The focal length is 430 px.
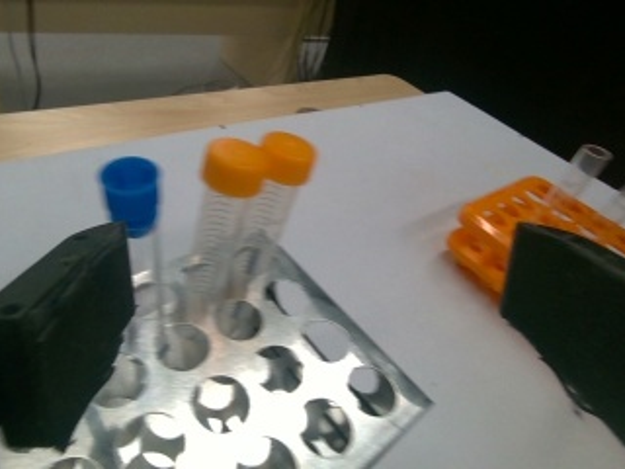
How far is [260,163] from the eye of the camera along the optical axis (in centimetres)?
13.6

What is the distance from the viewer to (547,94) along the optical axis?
1.128 metres

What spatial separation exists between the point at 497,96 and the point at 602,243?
1.018m

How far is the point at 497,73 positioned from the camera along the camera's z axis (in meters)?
1.215

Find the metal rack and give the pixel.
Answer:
(377, 389)

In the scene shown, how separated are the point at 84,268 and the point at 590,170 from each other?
0.296 m

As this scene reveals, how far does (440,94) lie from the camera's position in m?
0.629

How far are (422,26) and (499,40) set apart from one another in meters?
0.260

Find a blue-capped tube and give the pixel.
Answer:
(131,196)

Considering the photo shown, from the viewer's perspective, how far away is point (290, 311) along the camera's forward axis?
16.5cm

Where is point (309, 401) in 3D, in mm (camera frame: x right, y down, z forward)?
(-1, 55, 139)

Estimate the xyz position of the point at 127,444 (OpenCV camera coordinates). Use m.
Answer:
(-0.051, 0.058, 0.113)

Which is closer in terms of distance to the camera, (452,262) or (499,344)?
(499,344)

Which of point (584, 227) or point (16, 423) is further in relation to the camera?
point (584, 227)

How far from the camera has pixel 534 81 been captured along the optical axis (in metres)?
1.144

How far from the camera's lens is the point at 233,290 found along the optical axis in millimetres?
164

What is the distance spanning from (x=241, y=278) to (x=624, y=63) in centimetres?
116.0

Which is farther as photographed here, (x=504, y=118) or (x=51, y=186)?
(x=504, y=118)

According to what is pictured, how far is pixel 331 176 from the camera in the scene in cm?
38.7
